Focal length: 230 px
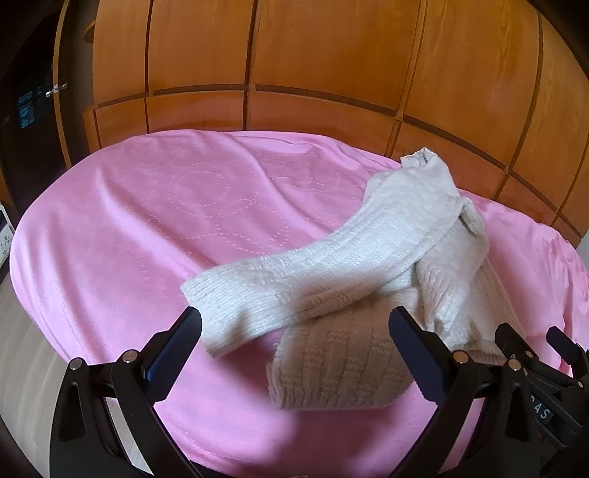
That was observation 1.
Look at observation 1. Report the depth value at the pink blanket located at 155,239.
0.218 meters
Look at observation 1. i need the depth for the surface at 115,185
0.282 meters
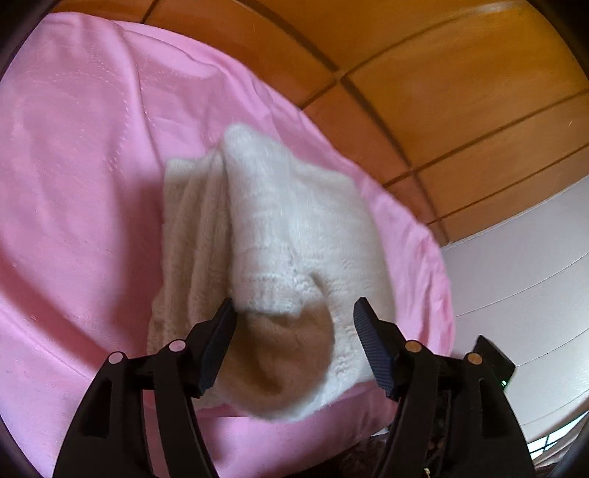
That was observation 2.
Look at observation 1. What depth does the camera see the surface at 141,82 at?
0.409 meters
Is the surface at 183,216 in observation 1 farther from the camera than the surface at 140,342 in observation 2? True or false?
true
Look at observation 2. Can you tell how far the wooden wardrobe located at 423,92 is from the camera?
0.357 meters
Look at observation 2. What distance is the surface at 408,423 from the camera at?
0.041 meters
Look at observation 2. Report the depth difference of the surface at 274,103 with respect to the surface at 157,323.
0.240 meters
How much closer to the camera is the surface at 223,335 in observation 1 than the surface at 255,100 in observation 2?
0.140 meters
